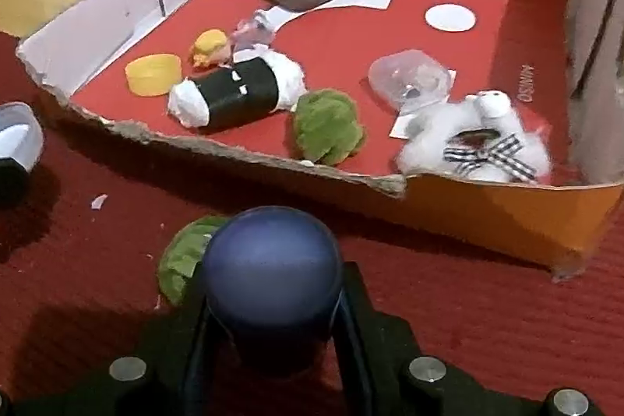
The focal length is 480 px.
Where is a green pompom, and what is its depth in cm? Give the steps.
Location: (330, 133)
Edges: (294, 138), (358, 117)
Size in pixels = √((358 - 294)² + (138 - 117)²) = 67 px
True size ≈ 2.7 cm
Depth = focal length × true size / size in pixels = 480 × 2.7 / 67 = 19.3 cm
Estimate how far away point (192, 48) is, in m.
0.25
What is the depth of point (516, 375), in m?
0.13
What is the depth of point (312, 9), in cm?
28.2
